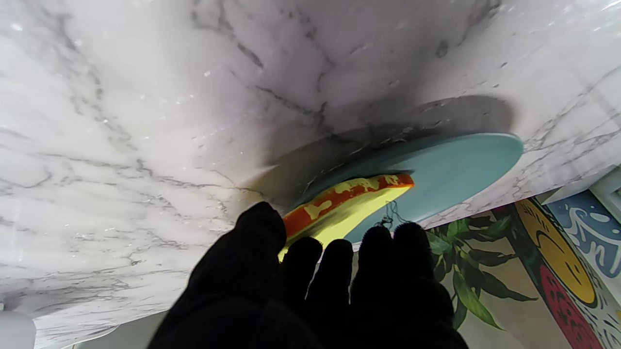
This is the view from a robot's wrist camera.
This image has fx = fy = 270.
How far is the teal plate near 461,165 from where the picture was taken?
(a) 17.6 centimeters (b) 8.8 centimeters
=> a
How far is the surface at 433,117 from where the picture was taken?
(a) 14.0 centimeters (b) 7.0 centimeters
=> a
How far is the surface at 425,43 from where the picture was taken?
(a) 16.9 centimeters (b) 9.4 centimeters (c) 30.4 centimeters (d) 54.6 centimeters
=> b
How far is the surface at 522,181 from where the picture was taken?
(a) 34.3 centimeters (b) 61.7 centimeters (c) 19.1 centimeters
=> a
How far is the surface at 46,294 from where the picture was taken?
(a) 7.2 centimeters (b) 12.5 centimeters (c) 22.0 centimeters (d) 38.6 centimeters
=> c
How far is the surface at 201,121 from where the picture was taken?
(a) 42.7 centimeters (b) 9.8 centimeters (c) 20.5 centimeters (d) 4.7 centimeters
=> b
